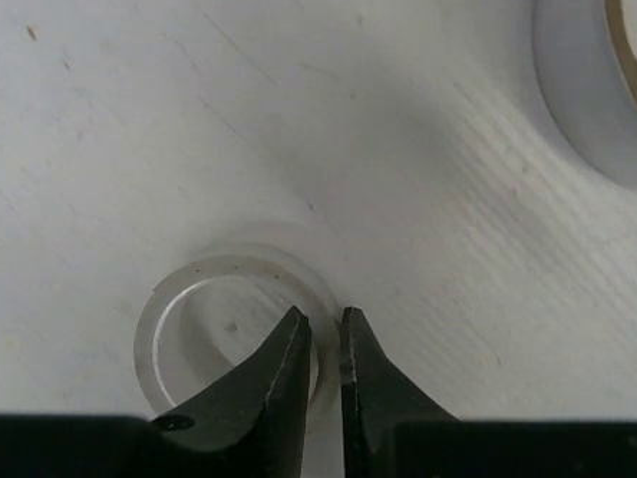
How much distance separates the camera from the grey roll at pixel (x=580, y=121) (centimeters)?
12.6 centimeters
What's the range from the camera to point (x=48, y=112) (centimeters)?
15.4 centimeters
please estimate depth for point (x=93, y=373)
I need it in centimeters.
16.2 centimeters
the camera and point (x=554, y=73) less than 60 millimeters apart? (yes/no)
no
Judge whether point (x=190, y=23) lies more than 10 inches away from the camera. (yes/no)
no
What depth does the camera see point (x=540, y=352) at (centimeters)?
14.3 centimeters
